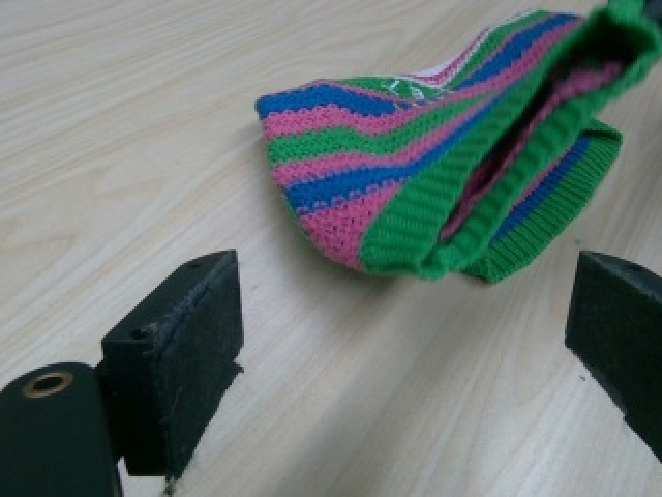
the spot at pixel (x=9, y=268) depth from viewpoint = 0.17 meters
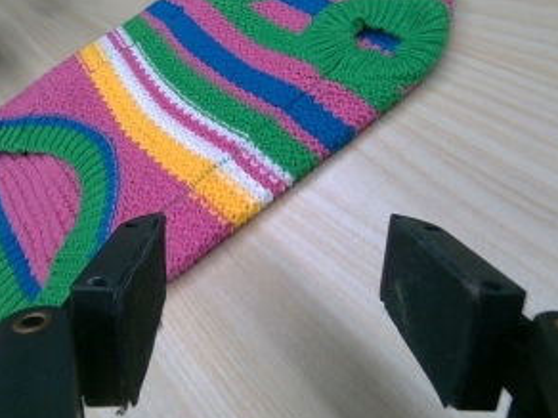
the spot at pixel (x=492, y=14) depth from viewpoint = 0.20 meters
